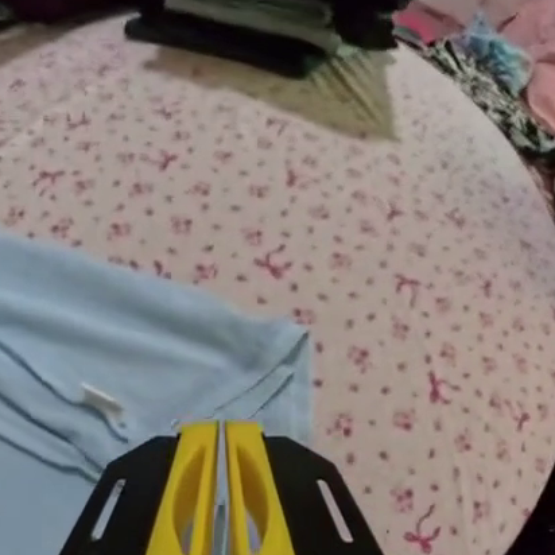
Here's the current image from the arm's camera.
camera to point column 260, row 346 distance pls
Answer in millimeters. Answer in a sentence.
Seen from the camera, point column 260, row 346 lies at a depth of 223 millimetres.
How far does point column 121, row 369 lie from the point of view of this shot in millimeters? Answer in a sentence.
From where the picture was taken, point column 121, row 369 is about 192 millimetres away.
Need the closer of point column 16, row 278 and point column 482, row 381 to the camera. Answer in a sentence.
The nearer to the camera, of point column 16, row 278 and point column 482, row 381, is point column 16, row 278.
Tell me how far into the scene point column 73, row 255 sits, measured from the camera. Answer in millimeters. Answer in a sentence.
The camera is separated from point column 73, row 255 by 231 millimetres.
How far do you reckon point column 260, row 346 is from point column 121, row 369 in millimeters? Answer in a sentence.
The vector from point column 260, row 346 to point column 121, row 369 has a length of 82 millimetres.
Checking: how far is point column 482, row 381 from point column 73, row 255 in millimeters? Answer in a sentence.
Taking depth into account, point column 482, row 381 and point column 73, row 255 are 306 millimetres apart.
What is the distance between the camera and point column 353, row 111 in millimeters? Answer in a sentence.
The camera's distance to point column 353, row 111 comes out to 444 millimetres.
